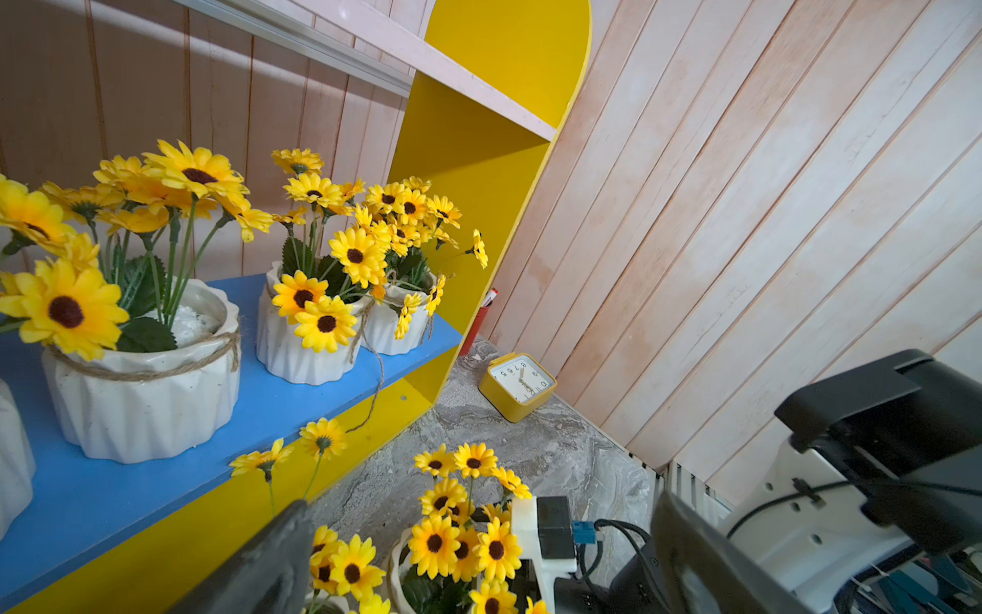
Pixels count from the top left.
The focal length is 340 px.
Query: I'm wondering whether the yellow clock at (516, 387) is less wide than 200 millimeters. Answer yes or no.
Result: yes
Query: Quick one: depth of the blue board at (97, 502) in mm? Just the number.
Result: 191
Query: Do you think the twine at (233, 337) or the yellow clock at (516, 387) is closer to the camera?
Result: twine
